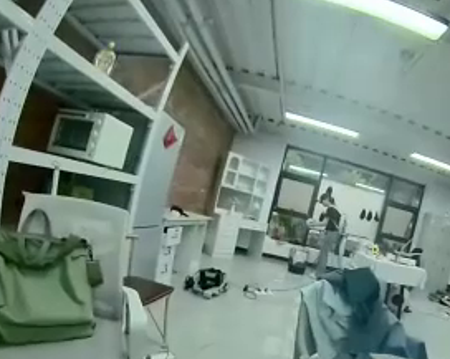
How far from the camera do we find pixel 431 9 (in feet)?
4.533

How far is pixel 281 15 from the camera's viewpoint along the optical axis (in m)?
2.376

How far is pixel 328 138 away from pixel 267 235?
210.6cm

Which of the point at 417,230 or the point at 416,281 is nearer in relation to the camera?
the point at 416,281

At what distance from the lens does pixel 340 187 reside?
396.2cm

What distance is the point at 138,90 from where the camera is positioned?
2.579 metres

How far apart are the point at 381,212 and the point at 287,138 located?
2.178 metres

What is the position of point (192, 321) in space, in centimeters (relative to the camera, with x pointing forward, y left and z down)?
(191.6, 32.9, 108.8)

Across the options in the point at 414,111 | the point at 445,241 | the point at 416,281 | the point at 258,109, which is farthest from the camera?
the point at 258,109

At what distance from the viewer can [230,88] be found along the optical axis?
3604 mm

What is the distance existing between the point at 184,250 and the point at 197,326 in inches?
52.84

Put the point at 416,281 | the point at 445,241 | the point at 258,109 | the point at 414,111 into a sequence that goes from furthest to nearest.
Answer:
the point at 258,109 → the point at 445,241 → the point at 414,111 → the point at 416,281

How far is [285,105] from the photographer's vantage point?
4044 mm

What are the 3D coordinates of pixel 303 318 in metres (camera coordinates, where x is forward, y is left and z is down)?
(0.714, -0.223, 0.452)

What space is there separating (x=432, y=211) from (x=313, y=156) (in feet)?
7.825

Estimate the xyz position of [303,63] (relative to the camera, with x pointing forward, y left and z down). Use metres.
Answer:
(2.990, -0.850, -1.463)

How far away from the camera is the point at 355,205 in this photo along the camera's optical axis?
3.807 metres

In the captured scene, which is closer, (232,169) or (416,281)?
(416,281)

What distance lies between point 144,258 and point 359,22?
273.4 centimetres

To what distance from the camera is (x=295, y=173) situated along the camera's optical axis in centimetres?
440.6

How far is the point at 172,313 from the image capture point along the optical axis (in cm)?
200.0

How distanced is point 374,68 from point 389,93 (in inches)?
19.57
